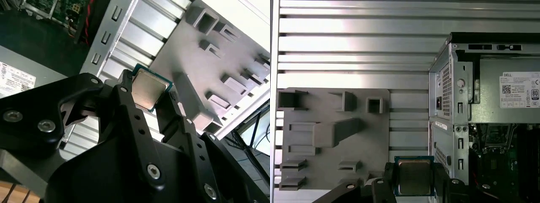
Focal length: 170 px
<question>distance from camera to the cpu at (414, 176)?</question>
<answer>5.9 inches</answer>
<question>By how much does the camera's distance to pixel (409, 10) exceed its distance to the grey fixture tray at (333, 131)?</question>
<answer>6.0 inches</answer>
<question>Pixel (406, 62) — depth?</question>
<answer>13.9 inches</answer>
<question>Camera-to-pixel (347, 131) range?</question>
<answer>10.6 inches</answer>
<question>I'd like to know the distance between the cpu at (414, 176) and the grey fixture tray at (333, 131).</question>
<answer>4.5 inches</answer>
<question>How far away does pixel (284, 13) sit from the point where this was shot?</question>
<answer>14.0 inches</answer>
